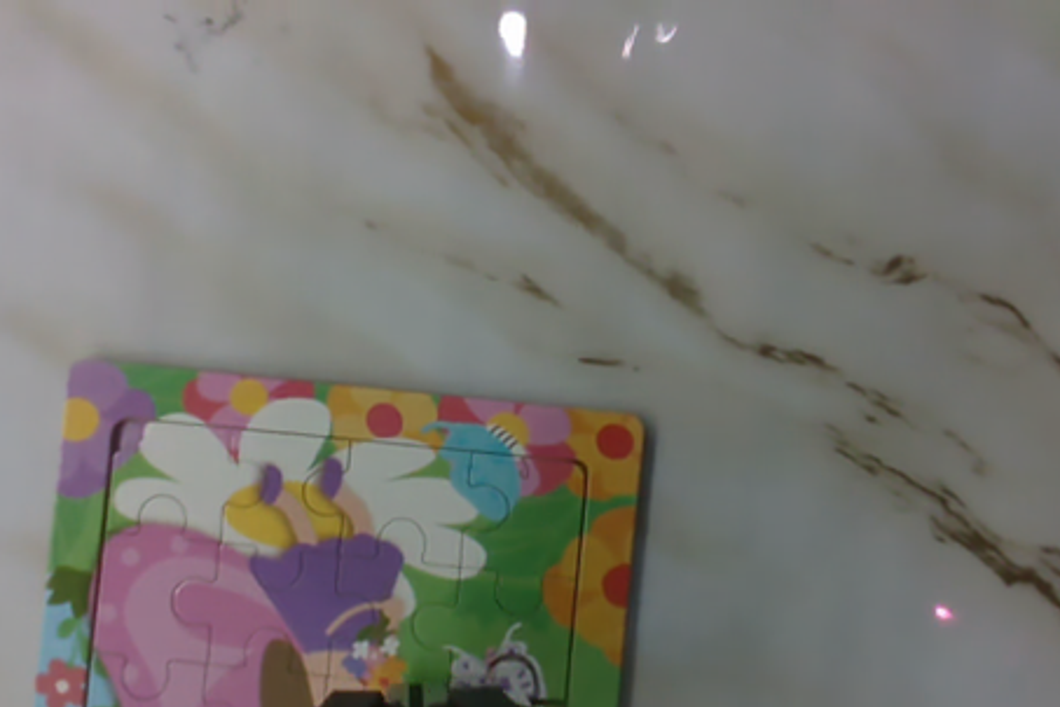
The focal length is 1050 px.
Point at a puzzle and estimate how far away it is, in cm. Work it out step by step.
Location: (326, 537)
Opposite edges: (51, 568), (624, 624)
Span in pixels = √((624 - 51)² + (624 - 568)²) = 576 px
Physical span ≈ 14.7 cm
Depth = focal length × physical span / span in pixels = 1050 × 14.7 / 576 = 26.8 cm
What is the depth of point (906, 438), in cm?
26.5
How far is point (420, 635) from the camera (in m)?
0.27
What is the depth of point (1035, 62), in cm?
26.4
